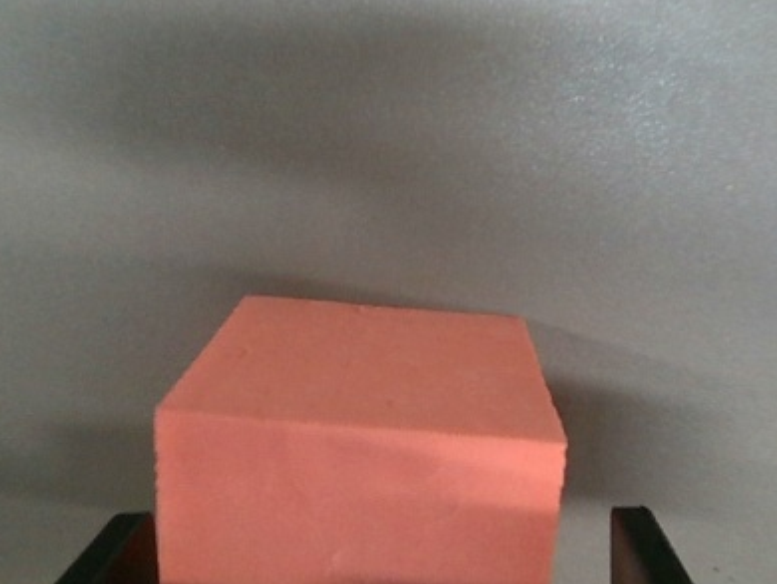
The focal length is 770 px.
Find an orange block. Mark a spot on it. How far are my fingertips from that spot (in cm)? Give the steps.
Where the fingertips would meet: pixel (385, 519), depth ≈ 16.4 cm
Orange block: pixel (363, 459), depth ≈ 11.5 cm
Ahead = object depth − fingertip depth = 11.5 − 16.4 = -4.9 cm
Right of the fingertips ≈ 0.0 cm
Down from the fingertips ≈ -2.7 cm
Total distance = √(ahead² + right² + down²) = √((-4.9)² + 0.0² + (-2.7)²) = 5.6 cm
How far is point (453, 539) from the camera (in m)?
0.12
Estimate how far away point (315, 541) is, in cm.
11.8
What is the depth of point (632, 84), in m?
0.16
